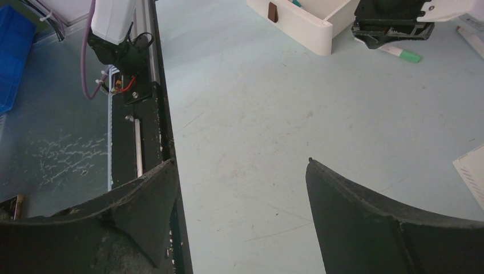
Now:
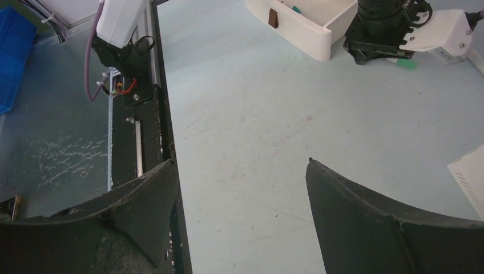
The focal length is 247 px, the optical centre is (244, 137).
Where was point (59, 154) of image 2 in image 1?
[59, 153]
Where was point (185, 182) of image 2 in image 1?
[185, 181]
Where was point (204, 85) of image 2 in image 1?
[203, 82]
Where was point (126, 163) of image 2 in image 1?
[126, 162]
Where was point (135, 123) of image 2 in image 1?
[134, 121]
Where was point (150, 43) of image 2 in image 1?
[148, 40]
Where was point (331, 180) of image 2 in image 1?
on the gripper
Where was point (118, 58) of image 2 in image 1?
[116, 55]
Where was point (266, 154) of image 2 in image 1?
[267, 151]
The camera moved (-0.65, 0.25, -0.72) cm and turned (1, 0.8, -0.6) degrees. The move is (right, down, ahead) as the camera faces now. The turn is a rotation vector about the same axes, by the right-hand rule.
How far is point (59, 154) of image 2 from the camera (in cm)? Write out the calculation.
Same point in image 1: (59, 153)
Lens distortion: small
Without the rotation = (59, 153) rotated by (-1, -0.8, 0.6) degrees = (53, 156)
Disparity in x = 53 − 59 = -6 px, too small to triangulate
Depth by eye ≈ 56.8 cm
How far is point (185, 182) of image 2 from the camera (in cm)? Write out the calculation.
Same point in image 1: (185, 181)
Lens distortion: small
Without the rotation = (185, 181) rotated by (-1, -0.8, 0.6) degrees = (181, 185)
Disparity in x = 181 − 185 = -4 px, too small to triangulate
Depth by eye ≈ 46.4 cm
